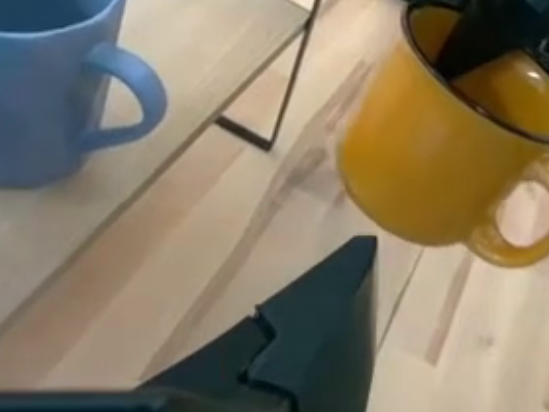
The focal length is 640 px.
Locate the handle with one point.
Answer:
(540,214)

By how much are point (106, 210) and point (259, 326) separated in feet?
0.940

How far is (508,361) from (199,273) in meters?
0.271

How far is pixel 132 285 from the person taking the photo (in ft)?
1.614

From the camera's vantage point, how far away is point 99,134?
1.064 ft

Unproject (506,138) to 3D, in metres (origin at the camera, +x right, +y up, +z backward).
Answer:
(0.112, 0.032, -0.293)

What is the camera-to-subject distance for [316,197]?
581 mm

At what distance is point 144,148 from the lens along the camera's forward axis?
37.9cm

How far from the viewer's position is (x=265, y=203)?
56.4 centimetres

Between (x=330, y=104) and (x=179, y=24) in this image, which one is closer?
(x=179, y=24)

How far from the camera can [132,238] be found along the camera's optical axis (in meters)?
0.516

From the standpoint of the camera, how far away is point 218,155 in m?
0.585

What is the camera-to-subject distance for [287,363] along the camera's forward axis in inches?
2.60

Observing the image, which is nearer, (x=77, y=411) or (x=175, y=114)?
(x=77, y=411)

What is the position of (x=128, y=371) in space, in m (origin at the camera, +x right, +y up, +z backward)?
(-0.091, -0.107, -0.453)

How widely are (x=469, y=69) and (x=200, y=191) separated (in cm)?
27.2

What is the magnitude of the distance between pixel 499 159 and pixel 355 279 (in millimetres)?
239
